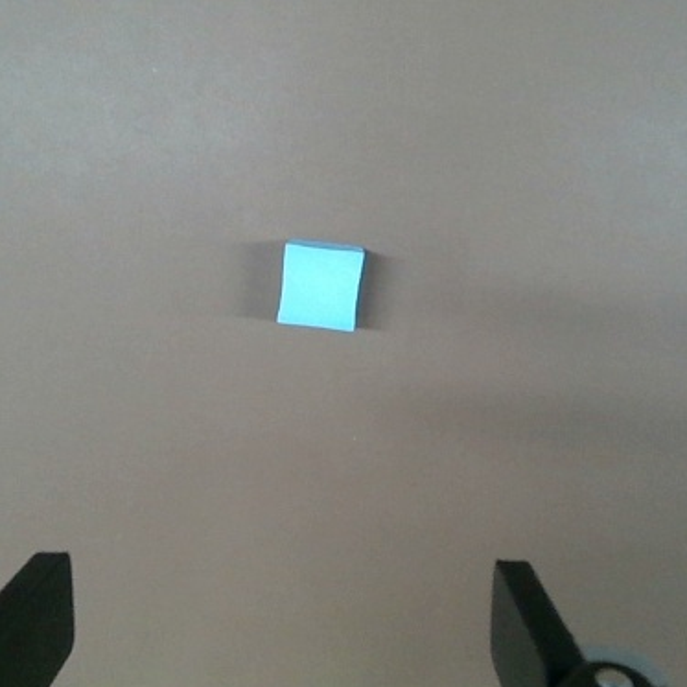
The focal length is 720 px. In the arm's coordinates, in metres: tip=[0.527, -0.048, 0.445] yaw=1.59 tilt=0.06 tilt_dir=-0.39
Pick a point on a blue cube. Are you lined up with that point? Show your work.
Blue cube: pixel (323, 284)
Spot straight below the gripper: (329, 326)
Gap right in the picture ≈ -0.002 m
Gap up in the picture ≈ 0.040 m
Picture right, in the arm's axes = (cos(yaw), sin(yaw)) = (cos(1.59), sin(1.59)) = (-0.019, 1.000)
Picture up, in the arm's axes = (-sin(yaw), cos(yaw)) = (-1.000, -0.019)
Move = gap right * picture right + gap up * picture up = -0.002 * (-0.019, 1.000) + 0.040 * (-1.000, -0.019) = (-0.040, -0.003) m
Target = tip + move = (0.527, -0.048) + (-0.040, -0.003) = (0.487, -0.051) m
Distance to move = sqrt((-0.040)^2 + (-0.003)^2) = 0.040 m
Lined up (within 0.02 m)? 0.040 >= 0.02, so no
